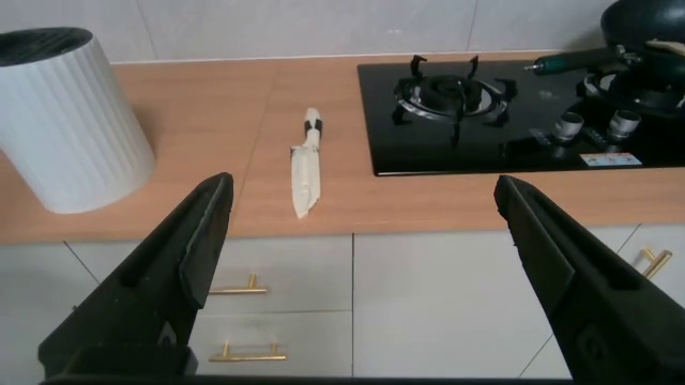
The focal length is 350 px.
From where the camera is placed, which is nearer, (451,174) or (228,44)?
(451,174)

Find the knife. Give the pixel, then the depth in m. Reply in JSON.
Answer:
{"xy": [307, 175], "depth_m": 0.494}

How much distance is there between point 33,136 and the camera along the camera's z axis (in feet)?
1.25

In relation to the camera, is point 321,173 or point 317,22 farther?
point 317,22

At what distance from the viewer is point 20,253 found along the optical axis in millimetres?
475

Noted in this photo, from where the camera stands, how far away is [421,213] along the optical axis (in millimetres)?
455

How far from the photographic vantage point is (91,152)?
0.43m

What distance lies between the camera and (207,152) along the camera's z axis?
0.56 meters

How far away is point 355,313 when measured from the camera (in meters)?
0.67

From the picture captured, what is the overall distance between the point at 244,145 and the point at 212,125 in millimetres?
100

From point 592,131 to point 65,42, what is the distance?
0.78 metres

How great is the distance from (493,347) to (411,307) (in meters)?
0.29

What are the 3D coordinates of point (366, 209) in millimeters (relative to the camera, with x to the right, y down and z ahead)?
(34, 23, 462)

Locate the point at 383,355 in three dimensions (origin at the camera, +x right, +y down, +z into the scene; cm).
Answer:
(10.2, 39.0, 82.4)

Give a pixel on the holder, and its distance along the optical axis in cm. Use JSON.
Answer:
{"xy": [70, 122], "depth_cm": 39.6}

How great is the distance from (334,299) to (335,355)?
280 mm

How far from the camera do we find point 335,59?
2.736 feet

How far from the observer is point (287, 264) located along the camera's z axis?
52.3 cm

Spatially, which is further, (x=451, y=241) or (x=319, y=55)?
(x=319, y=55)
